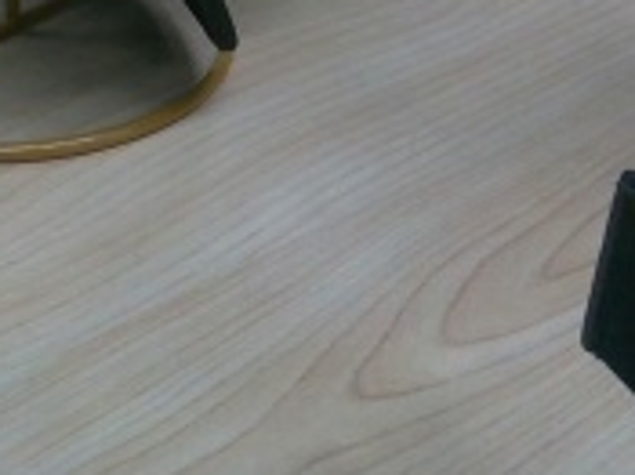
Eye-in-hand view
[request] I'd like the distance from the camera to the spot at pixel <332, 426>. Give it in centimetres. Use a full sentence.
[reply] The distance between the camera and the spot at pixel <332, 426> comes out to 17.4 centimeters.
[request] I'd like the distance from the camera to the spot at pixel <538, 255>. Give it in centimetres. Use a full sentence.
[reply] The distance between the camera and the spot at pixel <538, 255> comes out to 22.6 centimeters.
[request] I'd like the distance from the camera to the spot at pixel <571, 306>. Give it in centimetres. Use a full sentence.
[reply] The distance between the camera and the spot at pixel <571, 306> comes out to 21.4 centimeters.
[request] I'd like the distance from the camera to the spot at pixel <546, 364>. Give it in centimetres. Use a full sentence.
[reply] The distance between the camera and the spot at pixel <546, 364> comes out to 19.8 centimeters.
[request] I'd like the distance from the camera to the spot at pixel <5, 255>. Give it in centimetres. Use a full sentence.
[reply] The distance between the camera and the spot at pixel <5, 255> comes out to 19.0 centimeters.
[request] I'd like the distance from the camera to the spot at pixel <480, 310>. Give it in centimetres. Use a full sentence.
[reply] The distance between the camera and the spot at pixel <480, 310> comes out to 20.7 centimeters.
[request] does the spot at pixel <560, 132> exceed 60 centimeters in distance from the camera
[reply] No
